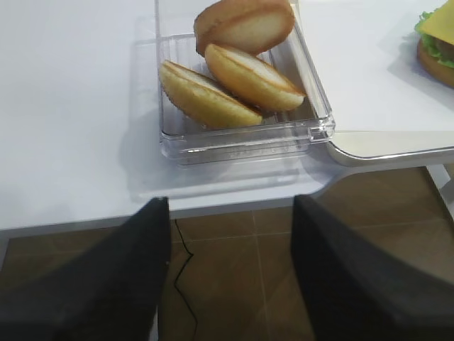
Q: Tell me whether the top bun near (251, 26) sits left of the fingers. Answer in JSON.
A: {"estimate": false}
